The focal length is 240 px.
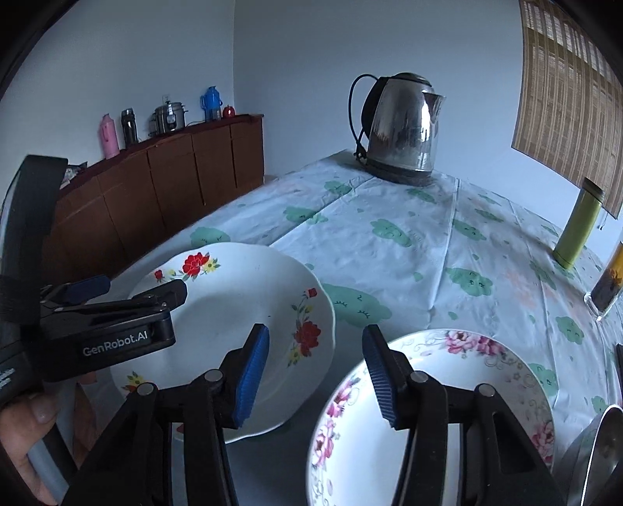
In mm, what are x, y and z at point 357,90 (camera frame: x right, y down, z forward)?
(324, -1314, 1394)

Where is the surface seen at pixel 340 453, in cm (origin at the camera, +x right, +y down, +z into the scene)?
(1.5, 10.4, 10.4)

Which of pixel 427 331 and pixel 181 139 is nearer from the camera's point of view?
pixel 427 331

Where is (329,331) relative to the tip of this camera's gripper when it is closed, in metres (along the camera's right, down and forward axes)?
(0.009, 0.005, 0.025)

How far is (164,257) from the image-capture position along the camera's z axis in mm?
247

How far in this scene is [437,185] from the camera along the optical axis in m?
0.47

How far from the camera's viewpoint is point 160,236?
157.5cm

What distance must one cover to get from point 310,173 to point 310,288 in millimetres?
341

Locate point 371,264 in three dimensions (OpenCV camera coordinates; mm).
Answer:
(62, -4, 251)

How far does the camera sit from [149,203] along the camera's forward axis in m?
1.40

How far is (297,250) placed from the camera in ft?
0.86

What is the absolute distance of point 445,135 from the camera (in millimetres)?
1263

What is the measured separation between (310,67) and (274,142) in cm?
83.0

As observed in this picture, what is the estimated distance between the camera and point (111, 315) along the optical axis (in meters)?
0.08

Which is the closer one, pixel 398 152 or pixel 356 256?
pixel 356 256

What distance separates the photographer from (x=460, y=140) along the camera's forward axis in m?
1.22

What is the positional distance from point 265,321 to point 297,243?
112mm

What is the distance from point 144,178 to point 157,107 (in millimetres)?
759

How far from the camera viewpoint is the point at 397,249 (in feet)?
0.90

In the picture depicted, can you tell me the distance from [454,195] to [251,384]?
51.8 centimetres

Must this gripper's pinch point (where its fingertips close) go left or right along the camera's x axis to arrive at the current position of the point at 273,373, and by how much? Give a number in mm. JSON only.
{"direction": "left", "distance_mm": 29}

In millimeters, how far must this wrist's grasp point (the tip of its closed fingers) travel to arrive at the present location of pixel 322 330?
29

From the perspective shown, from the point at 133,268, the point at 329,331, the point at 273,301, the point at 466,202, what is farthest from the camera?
the point at 466,202

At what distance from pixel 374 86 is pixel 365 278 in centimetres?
48.4

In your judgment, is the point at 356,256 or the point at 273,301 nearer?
the point at 273,301

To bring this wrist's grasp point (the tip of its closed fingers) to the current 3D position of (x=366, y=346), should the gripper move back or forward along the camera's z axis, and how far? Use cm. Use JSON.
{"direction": "back", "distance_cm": 2.8}

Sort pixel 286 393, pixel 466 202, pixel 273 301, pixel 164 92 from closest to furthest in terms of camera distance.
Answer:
pixel 286 393 < pixel 273 301 < pixel 466 202 < pixel 164 92
